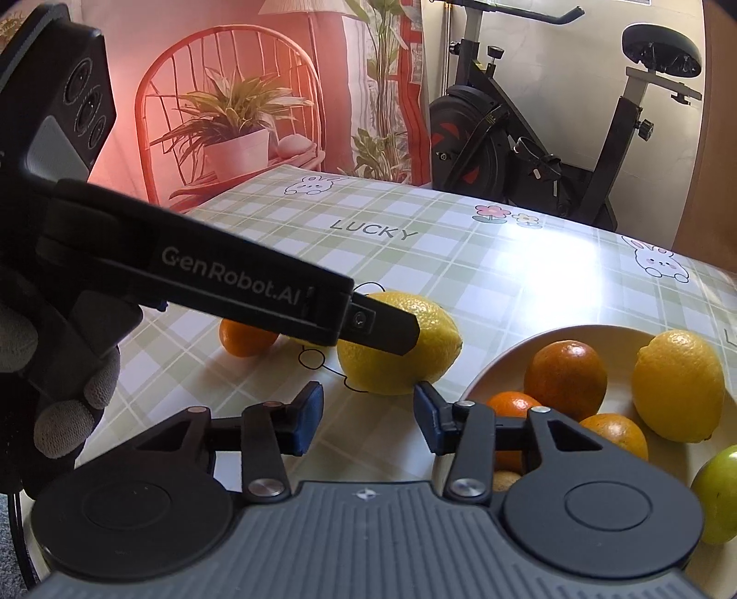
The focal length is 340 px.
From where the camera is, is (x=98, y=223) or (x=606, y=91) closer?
(x=98, y=223)

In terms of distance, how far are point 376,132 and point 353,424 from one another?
36.18 inches

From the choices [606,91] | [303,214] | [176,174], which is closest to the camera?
[303,214]

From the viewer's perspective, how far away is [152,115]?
47.0cm

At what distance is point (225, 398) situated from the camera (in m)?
0.195

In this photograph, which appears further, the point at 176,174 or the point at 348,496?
the point at 176,174

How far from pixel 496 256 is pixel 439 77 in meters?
1.287

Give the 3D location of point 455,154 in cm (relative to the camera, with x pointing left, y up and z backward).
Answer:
(-31.9, 53.7, -112.2)

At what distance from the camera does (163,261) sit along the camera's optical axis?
0.208ft

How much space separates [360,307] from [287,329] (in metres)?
0.036

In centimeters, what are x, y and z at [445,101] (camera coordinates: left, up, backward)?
(-27.7, 70.9, -103.3)

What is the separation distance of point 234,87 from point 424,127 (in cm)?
70.0

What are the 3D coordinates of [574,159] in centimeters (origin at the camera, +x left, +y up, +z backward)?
(-75.8, 52.4, -100.2)

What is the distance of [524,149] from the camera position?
687 mm

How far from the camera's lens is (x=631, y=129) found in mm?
553

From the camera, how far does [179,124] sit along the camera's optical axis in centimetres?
51.4

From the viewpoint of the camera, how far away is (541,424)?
0.075 m

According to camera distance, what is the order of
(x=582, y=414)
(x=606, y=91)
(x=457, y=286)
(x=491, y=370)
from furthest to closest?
(x=606, y=91), (x=457, y=286), (x=491, y=370), (x=582, y=414)

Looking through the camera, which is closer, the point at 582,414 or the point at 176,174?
the point at 582,414

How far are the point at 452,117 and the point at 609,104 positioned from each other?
572 millimetres

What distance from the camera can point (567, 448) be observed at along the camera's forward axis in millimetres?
69

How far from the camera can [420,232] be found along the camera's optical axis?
328mm

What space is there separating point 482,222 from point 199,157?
543 millimetres
